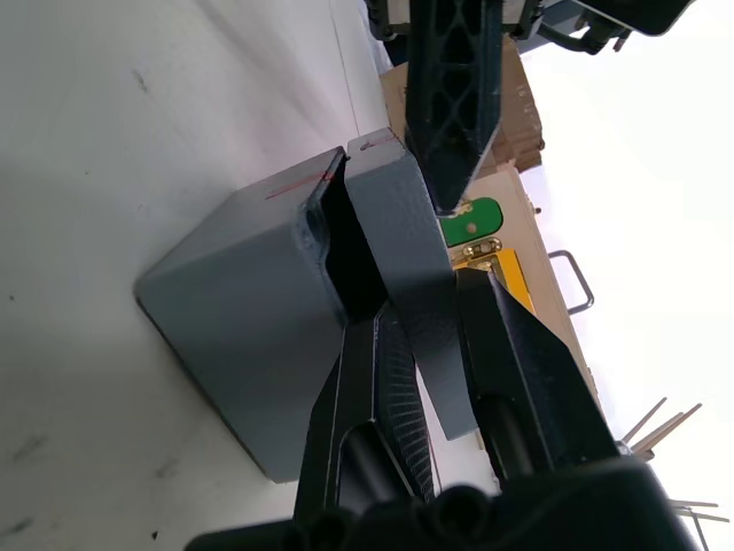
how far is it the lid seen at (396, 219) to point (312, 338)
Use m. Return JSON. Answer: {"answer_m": 0.034}
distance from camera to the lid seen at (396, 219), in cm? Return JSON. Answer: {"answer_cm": 9.1}
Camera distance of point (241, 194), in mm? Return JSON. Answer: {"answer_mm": 151}
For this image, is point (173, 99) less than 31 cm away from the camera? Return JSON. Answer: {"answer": true}
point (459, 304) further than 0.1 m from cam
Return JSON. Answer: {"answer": false}
